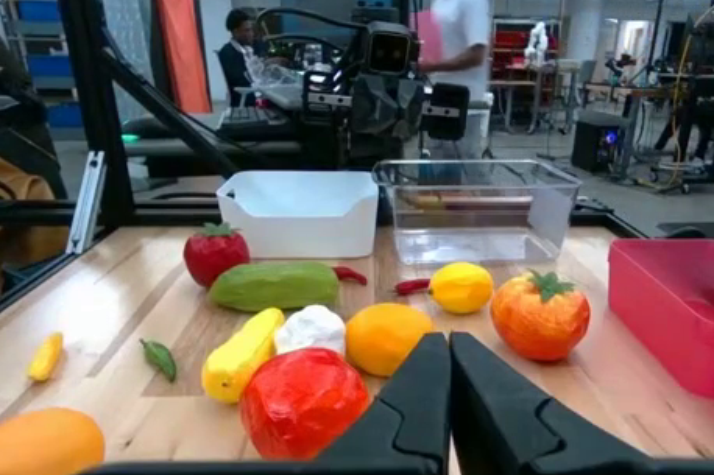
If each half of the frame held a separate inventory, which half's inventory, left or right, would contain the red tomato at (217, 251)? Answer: left
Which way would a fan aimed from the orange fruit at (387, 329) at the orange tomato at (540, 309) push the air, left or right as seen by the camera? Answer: right
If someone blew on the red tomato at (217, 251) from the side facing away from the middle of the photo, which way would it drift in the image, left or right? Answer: right
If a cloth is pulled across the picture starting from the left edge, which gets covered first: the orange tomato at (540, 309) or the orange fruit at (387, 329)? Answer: the orange fruit
